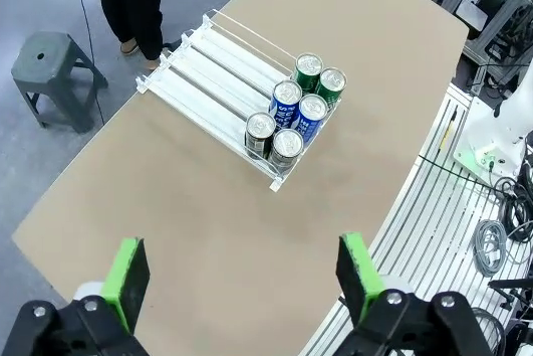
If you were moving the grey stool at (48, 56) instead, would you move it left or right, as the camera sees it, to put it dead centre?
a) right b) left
a
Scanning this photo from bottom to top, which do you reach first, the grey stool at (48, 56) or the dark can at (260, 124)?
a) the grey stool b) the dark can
b
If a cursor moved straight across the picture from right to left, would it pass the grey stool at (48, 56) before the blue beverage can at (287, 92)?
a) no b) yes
a
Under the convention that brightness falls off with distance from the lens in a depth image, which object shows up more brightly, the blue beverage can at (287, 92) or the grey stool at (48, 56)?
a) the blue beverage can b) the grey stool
a
